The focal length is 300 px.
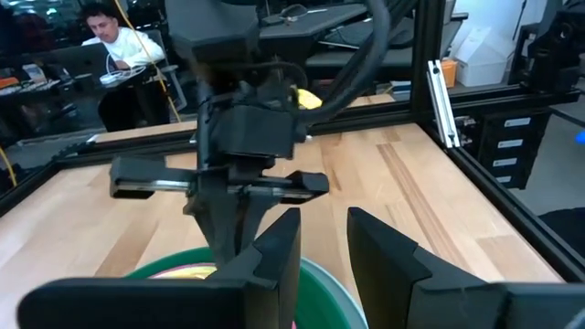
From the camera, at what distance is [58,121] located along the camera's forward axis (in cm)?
315.8

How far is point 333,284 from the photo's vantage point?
265mm

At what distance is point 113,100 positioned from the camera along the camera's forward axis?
7.595ft

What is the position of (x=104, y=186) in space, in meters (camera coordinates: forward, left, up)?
(0.516, 0.335, -0.034)

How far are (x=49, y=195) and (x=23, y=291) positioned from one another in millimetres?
237

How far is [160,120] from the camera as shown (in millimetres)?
2211

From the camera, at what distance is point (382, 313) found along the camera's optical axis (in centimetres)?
7.4

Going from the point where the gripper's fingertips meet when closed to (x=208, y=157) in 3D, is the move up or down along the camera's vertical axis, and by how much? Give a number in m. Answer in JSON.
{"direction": "up", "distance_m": 0.027}

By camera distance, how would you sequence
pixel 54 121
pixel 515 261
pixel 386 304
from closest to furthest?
pixel 386 304
pixel 515 261
pixel 54 121

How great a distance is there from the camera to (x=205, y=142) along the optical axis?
0.240 metres

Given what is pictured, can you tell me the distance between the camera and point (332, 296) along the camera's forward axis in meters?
0.236

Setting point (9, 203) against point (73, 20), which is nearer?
point (9, 203)

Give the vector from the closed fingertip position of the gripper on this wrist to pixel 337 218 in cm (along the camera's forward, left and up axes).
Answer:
(25.4, -4.2, -4.4)

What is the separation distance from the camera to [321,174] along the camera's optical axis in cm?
28.7

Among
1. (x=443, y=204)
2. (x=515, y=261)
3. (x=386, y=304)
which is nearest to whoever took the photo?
(x=386, y=304)

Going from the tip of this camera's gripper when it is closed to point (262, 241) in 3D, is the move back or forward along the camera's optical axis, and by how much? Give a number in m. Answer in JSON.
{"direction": "back", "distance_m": 0.033}

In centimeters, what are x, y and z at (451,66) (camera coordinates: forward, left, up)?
(271.6, -144.2, 93.7)

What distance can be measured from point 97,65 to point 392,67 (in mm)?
2008

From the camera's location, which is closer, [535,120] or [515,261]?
[515,261]

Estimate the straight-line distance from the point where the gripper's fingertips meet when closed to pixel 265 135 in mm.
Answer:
110

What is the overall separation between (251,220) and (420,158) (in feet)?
1.032

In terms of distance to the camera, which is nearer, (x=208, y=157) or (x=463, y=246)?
(x=208, y=157)

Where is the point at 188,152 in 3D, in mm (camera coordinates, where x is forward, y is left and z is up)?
(580, 209, 30)

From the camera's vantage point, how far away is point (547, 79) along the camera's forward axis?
1.720 feet

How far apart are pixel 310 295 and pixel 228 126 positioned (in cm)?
15.2

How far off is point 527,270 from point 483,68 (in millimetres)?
3057

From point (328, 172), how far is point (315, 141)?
0.358 ft
